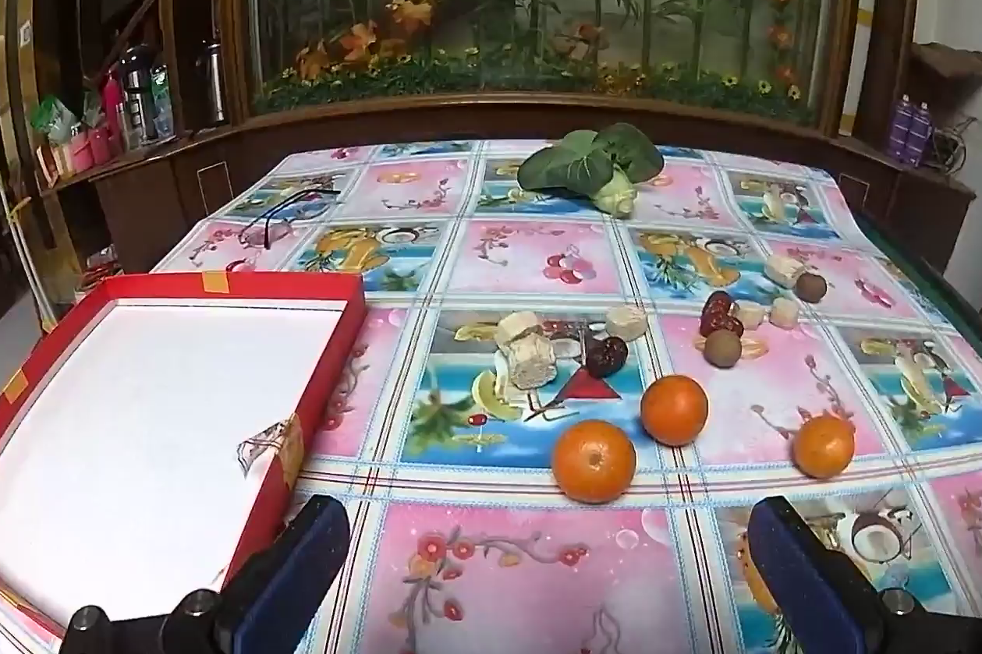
Q1. To be at the orange seen at (591, 457), must the beige chunk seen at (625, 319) go farther from the camera or closer to it?
[A] farther
[B] closer
A1. B

Q2. With respect to the beige chunk, is the red-rimmed white tray seen at (154, 408) on the right or the left as seen in the photo?
[A] left
[B] right
A2. A

Q3. In the robot's view, is the orange seen at (591, 457) narrower than 0.047 m?
[A] No
[B] Yes
A3. B

Q4. So if the red-rimmed white tray seen at (154, 408) were to go to where the orange seen at (591, 457) is, what's that move in the camera's left/right, up/down and forward/back?
[A] 0.25 m to the right / 0.01 m down / 0.02 m back
[B] 0.25 m to the left / 0.01 m down / 0.02 m back
A4. A

Q5. Relative to the orange seen at (591, 457), is the beige chunk up or down in the image?
[A] up
[B] down
A5. A

